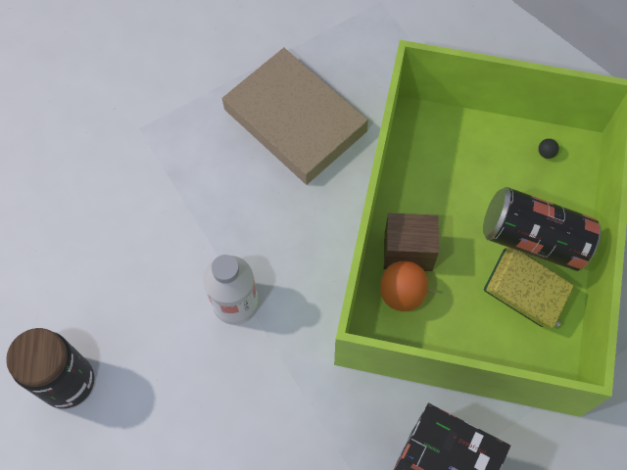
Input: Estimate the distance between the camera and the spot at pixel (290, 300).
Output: Around 1.077 meters.
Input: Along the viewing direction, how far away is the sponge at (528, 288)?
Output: Around 1.017 meters.
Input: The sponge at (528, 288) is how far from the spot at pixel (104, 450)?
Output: Around 0.539 meters.
